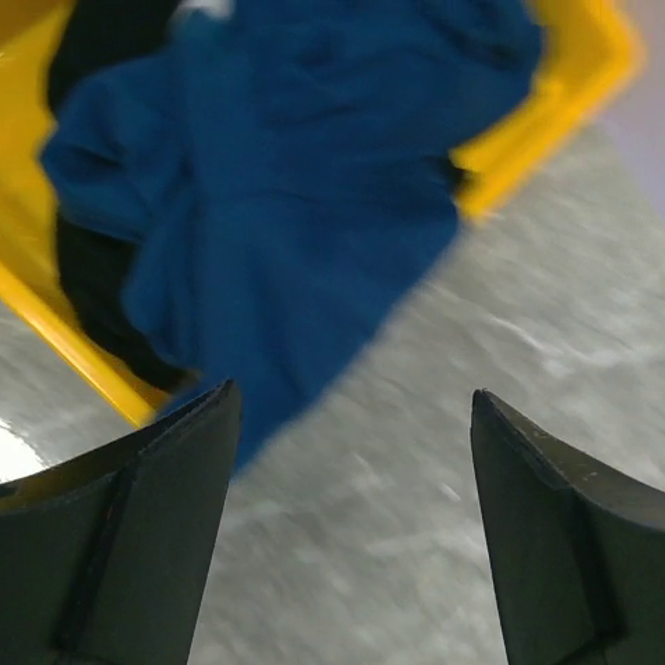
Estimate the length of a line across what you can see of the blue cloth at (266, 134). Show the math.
True span: about 16.2 cm
Edge pixels: (168, 46), (424, 275)
Span in the image = sqrt((424 - 168)^2 + (275 - 46)^2) = 343 px
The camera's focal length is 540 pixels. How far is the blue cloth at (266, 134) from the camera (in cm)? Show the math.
Distance = focal length * true span / span in the image = 540 * 16.2 / 343 = 25.5 cm
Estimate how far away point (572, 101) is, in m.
0.336
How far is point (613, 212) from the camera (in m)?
0.412
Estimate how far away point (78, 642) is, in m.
0.075
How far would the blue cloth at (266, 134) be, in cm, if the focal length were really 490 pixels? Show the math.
Distance = focal length * true span / span in the image = 490 * 16.2 / 343 = 23.1 cm
